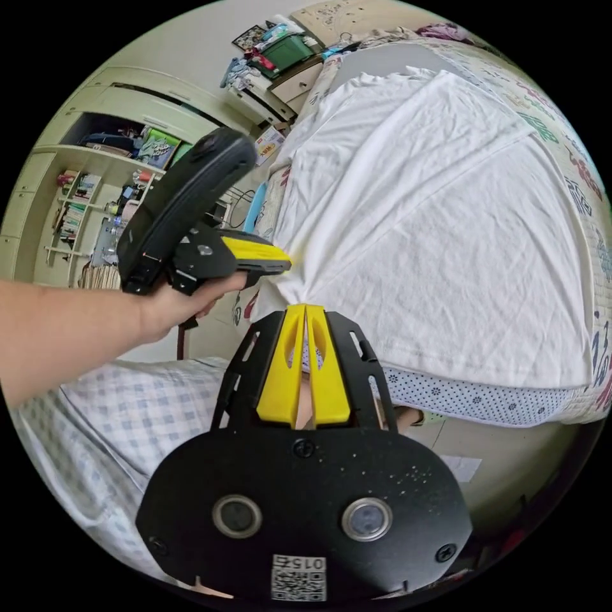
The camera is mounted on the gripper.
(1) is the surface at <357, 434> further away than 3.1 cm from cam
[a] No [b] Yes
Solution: b
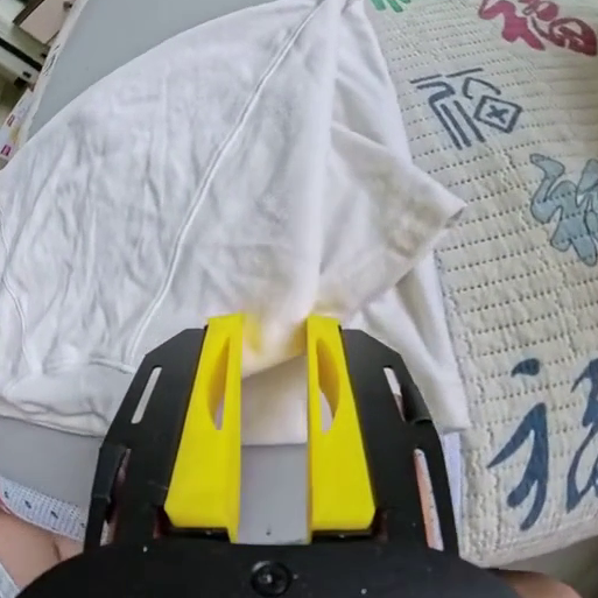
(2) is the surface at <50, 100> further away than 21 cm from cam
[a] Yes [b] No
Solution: a
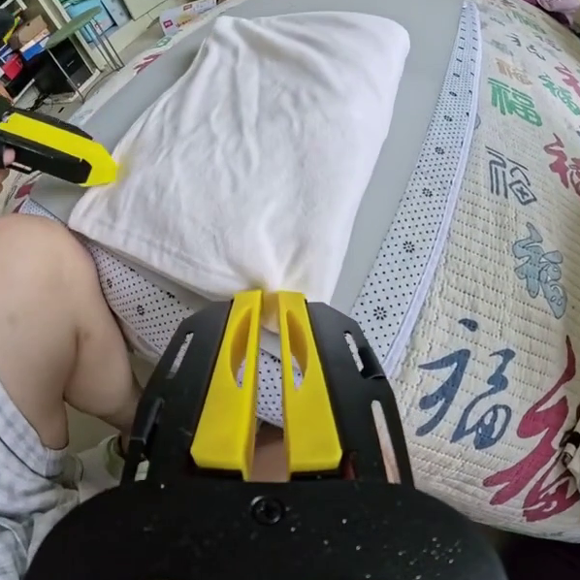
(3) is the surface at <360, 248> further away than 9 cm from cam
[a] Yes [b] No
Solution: a
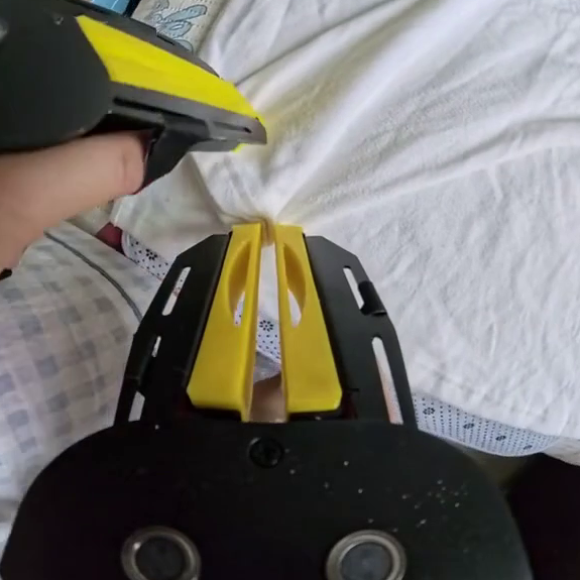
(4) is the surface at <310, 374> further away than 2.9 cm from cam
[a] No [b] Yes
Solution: b
